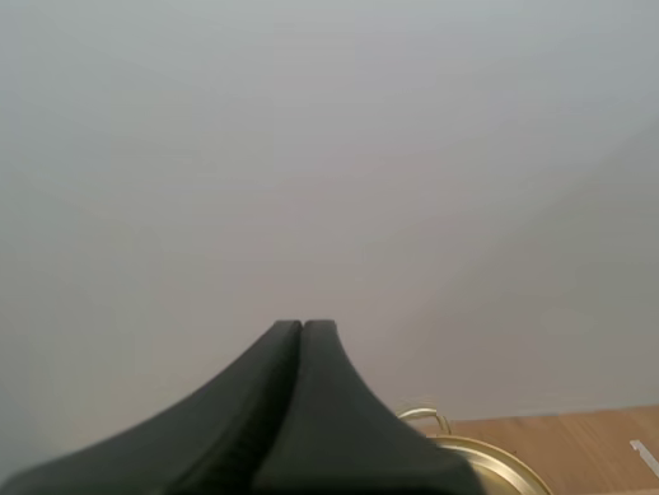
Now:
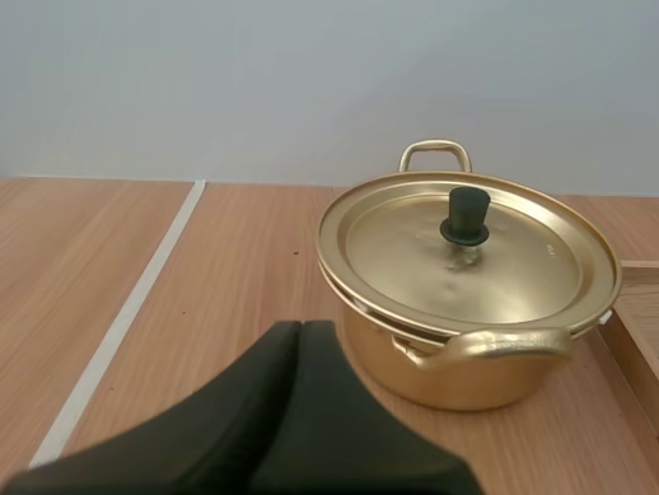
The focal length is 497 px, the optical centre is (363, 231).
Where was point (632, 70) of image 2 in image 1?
[566, 319]
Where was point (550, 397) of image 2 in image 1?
out of view
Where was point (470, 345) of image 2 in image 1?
out of view
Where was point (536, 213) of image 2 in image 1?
[503, 471]
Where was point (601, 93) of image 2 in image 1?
[546, 338]
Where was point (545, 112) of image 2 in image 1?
[506, 357]
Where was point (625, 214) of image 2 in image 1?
[590, 432]
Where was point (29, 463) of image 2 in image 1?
out of view
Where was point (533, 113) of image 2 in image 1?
[497, 359]
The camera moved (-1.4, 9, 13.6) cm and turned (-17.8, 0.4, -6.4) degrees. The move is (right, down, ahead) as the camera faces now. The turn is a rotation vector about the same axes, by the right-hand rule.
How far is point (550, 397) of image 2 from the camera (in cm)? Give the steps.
Same point in image 1: out of view, so can't triangulate
Depth ≈ 28.3 cm
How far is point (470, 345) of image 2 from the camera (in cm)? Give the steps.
Same point in image 1: out of view, so can't triangulate
Depth ≈ 20.1 cm
